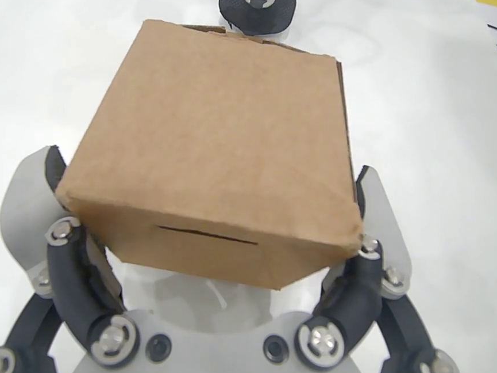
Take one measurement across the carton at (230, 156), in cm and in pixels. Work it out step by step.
True size ≈ 8.3 cm
Edge pixels: (87, 129), (352, 179)
Size in the image = √((352 - 87)² + (179 - 129)²) = 270 px
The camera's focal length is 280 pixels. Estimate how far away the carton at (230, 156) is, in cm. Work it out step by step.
Distance = focal length · true size / size in the image = 280 · 8.3 / 270 = 8.6 cm
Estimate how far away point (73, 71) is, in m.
0.19
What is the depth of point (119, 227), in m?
0.09
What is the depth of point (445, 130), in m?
0.20
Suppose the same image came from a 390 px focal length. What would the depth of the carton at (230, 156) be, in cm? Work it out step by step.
Distance = focal length · true size / size in the image = 390 · 8.3 / 270 = 12.0 cm
